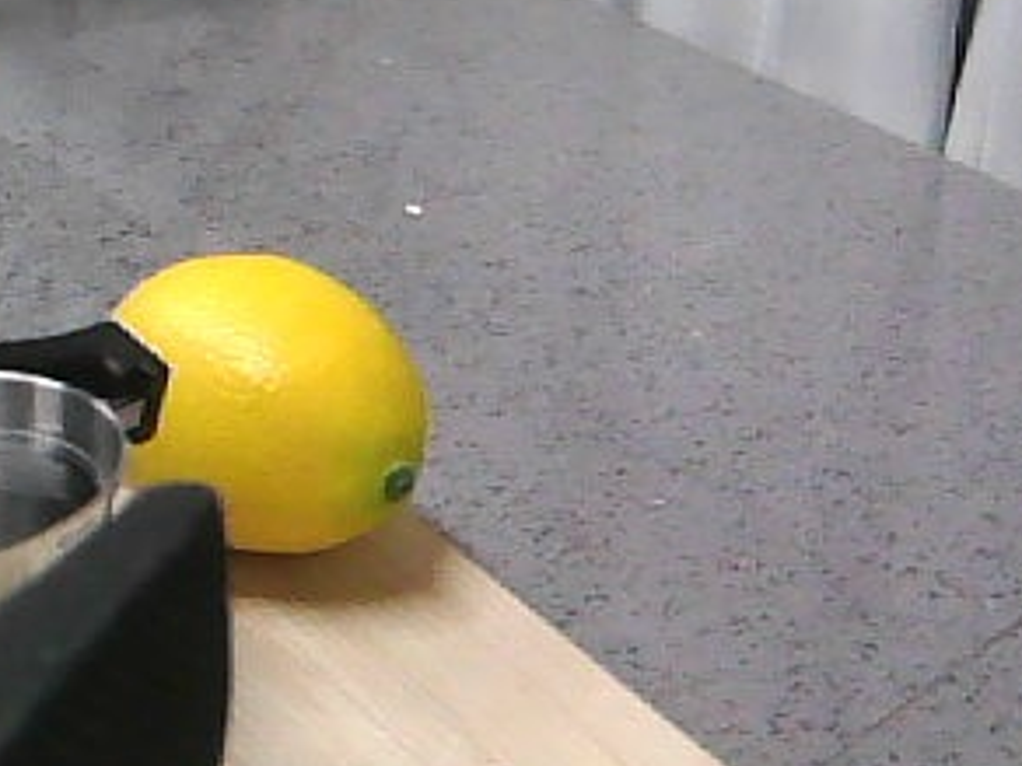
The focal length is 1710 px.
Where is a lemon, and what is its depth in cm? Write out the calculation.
Location: (299, 396)
Endpoints: (273, 257), (273, 550)
Apparent size = 550 − 257 = 293 px
Actual size ≈ 6.7 cm
Distance = focal length × actual size ÷ apparent size = 1710 × 6.7 ÷ 293 = 39.1 cm
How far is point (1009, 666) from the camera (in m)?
0.43
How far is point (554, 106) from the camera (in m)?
0.72
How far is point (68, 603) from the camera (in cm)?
9.3
